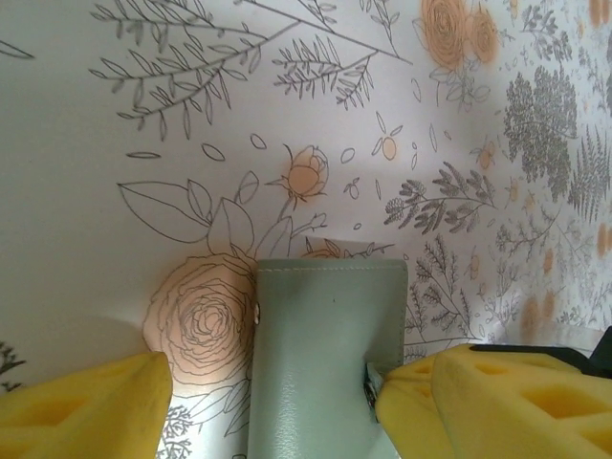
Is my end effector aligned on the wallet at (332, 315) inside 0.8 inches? Yes
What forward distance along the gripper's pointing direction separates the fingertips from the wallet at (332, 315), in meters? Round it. 0.03
